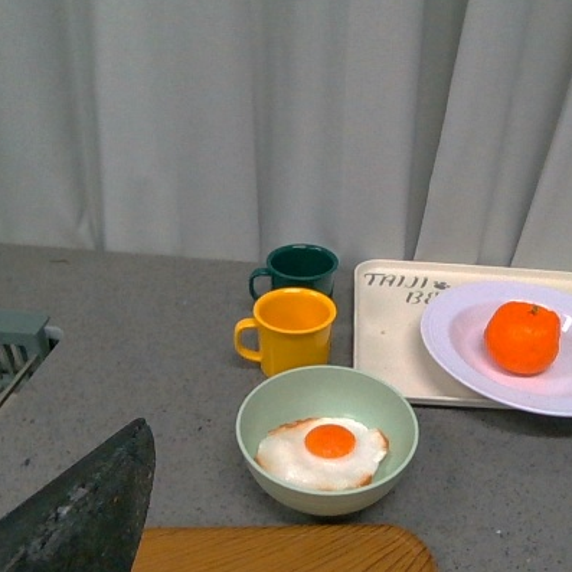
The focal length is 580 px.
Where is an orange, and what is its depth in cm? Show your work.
Position in the image: (525, 330)
Edges: (489, 320), (556, 354)
Size in pixels = sqrt((556 - 489)**2 + (354 - 320)**2) = 75 px
Real size ~ 7.1 cm
Distance from the camera = focal length * real size / size in pixels = 580 * 7.1 / 75 = 54.9 cm
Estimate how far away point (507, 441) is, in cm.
50.1
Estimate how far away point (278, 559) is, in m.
0.375
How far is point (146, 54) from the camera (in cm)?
61.8
